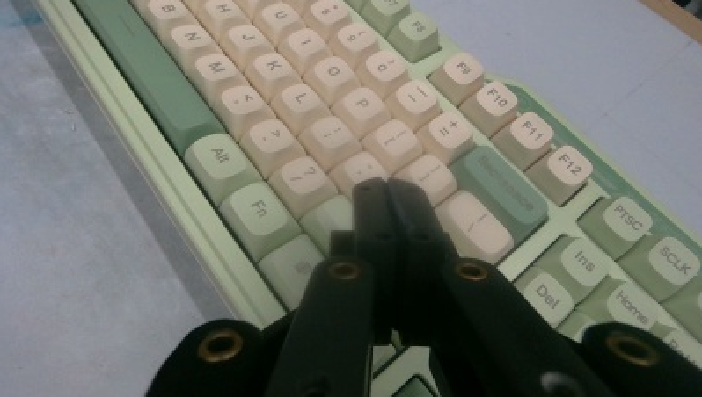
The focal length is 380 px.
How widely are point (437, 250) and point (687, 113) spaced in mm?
265

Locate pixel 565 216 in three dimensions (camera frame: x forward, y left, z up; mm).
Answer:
(141, -80, -7)

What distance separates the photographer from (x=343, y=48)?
158 mm

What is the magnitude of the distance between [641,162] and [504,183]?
131 mm

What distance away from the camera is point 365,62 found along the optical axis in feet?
0.508

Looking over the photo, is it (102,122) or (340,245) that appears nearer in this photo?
(340,245)

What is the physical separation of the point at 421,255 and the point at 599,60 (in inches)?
9.98

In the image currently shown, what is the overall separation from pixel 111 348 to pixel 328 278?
0.298 feet

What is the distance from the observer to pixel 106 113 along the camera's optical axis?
0.145 m

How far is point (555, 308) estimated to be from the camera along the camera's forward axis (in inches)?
4.65

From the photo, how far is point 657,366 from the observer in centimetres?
5.4

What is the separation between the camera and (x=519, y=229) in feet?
0.428

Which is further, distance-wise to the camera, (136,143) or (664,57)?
(664,57)

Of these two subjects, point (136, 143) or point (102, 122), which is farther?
point (102, 122)

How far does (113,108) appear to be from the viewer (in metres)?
0.139

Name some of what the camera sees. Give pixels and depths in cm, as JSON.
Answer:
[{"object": "keyboard", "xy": [315, 102], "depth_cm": 14.3}]

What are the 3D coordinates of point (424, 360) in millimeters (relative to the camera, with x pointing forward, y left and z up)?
(104, -20, -45)

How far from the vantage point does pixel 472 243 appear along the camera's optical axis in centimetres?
12.6
